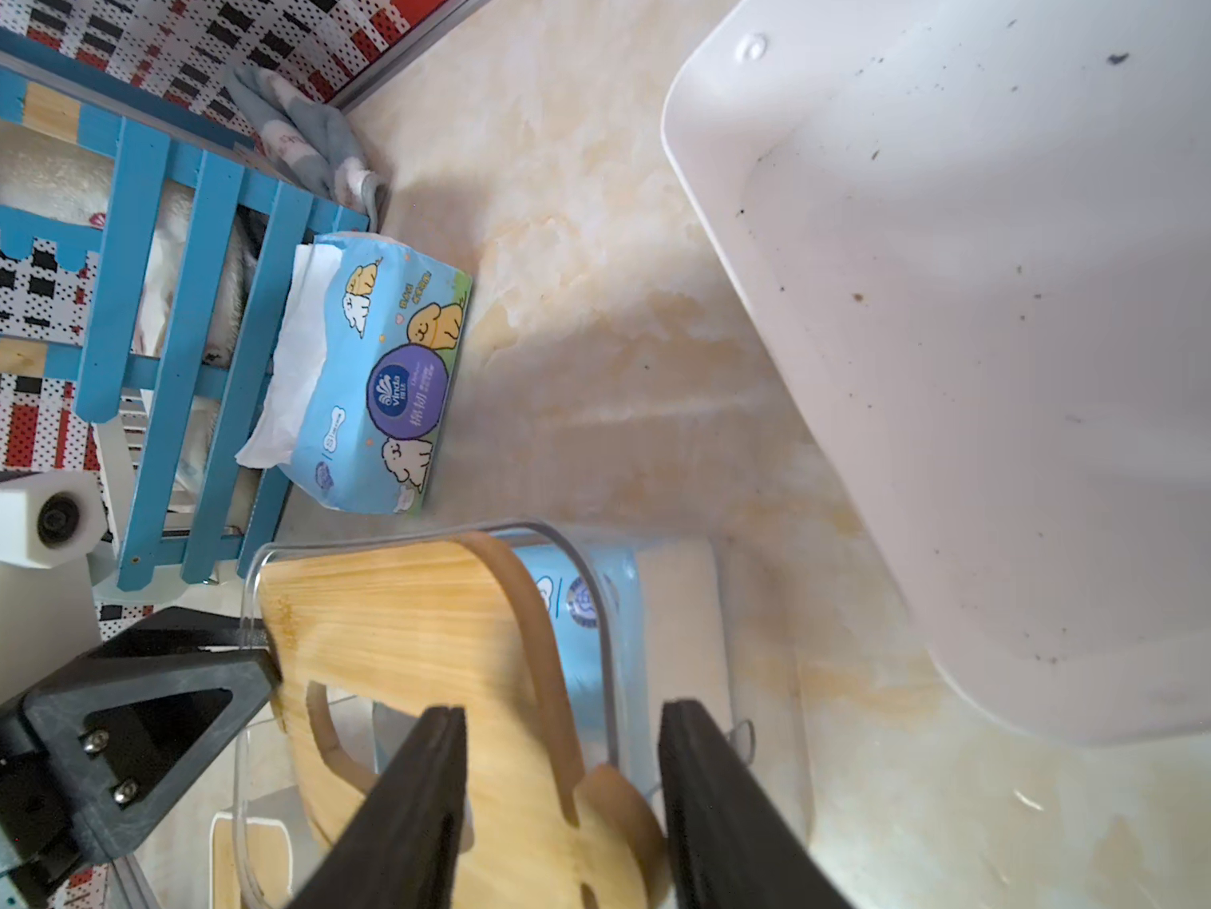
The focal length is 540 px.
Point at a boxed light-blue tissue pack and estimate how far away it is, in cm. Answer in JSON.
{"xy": [366, 353], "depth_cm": 27.8}
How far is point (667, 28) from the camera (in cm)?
24.2
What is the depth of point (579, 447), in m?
0.25
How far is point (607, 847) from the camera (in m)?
0.09
